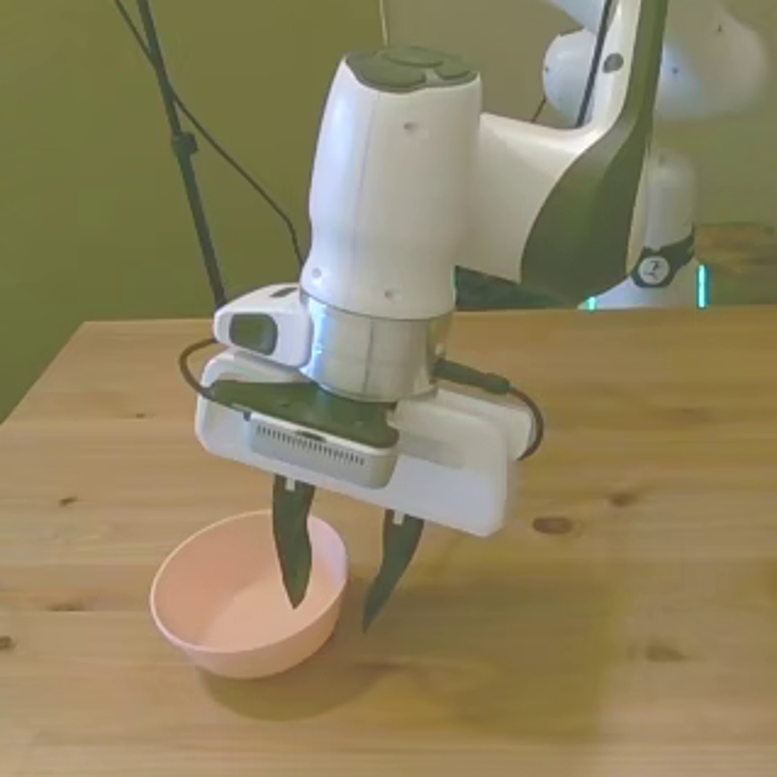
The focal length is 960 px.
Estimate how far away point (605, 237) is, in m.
0.545
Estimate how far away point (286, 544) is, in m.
0.608
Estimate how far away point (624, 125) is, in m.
0.569
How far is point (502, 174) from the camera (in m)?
0.551
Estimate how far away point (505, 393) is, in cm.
53.8
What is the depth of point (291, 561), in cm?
61.2
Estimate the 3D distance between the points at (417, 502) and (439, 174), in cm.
19.2
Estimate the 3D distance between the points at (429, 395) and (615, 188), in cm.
15.6
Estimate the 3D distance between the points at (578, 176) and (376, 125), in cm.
12.6
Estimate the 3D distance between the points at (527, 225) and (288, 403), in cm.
17.5
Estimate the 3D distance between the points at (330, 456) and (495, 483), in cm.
10.2
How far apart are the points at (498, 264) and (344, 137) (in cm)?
13.1
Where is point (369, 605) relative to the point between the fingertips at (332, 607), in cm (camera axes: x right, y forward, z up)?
2.7, -2.3, 0.7
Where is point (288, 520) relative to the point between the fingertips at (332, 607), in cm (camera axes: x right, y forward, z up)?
-2.3, -2.7, 6.1
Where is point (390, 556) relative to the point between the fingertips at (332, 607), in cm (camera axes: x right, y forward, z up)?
4.3, -4.0, 4.1
